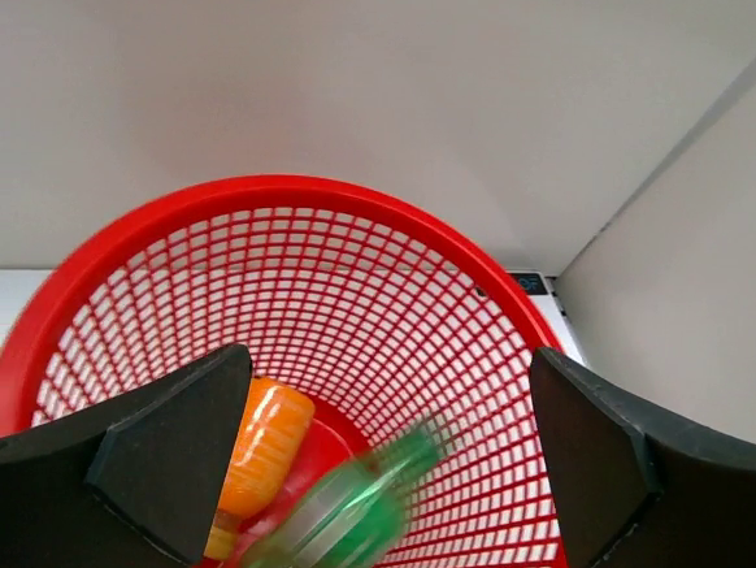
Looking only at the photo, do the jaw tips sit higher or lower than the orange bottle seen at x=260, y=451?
higher
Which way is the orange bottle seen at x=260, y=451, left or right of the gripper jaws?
left
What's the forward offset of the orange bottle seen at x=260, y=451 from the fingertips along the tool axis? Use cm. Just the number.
6.1
